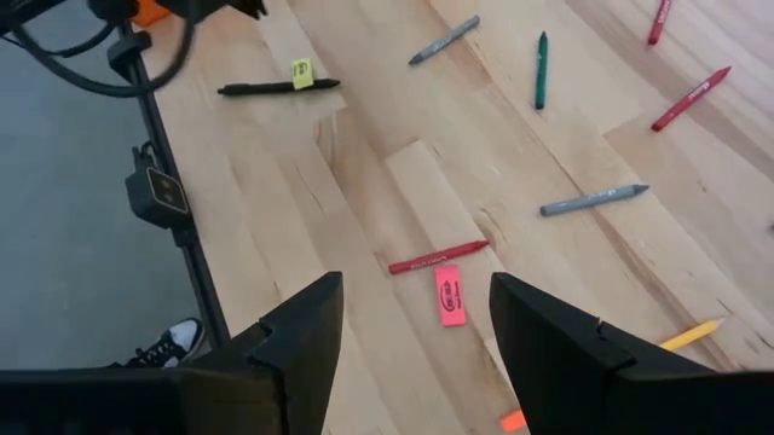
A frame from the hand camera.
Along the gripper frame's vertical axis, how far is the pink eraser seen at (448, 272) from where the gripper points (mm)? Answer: down: 101 millimeters
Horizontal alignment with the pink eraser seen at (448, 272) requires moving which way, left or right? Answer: right
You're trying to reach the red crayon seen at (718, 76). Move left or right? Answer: right
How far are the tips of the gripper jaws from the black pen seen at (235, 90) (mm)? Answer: 416 millimeters
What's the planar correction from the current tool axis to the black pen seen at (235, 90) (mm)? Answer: left: 181 millimeters / up: 39 millimeters
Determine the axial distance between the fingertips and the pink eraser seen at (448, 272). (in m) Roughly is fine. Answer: 0.20 meters
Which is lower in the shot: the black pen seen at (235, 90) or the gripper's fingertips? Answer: the gripper's fingertips
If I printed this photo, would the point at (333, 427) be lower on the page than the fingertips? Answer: yes
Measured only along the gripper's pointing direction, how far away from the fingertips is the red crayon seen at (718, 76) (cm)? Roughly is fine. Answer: 27 centimeters
